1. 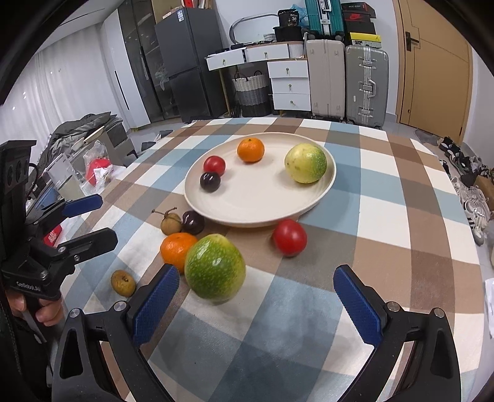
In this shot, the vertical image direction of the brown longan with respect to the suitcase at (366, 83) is down.
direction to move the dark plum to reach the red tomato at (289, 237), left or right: right
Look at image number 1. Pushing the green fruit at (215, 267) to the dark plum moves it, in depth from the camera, farther
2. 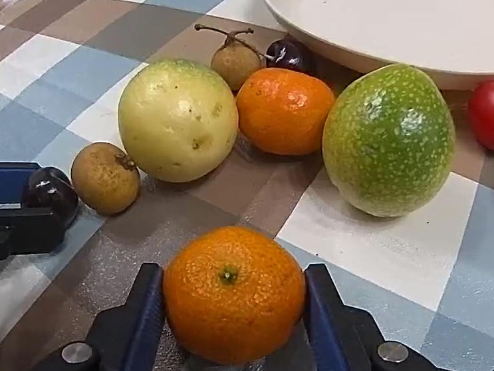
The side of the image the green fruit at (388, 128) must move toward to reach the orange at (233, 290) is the left.
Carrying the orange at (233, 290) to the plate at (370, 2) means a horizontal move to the right in the frame.
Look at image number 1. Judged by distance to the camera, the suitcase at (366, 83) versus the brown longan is farther.
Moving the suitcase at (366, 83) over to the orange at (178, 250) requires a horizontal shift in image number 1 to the left.
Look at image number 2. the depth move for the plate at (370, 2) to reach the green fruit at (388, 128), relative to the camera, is closer
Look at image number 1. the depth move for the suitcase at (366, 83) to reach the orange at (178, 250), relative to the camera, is closer
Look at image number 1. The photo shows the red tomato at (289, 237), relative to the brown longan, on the right.
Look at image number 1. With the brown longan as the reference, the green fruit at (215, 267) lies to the right in the picture.
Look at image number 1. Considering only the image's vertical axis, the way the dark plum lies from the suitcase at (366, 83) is down.
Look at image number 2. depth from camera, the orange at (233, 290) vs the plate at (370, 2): closer
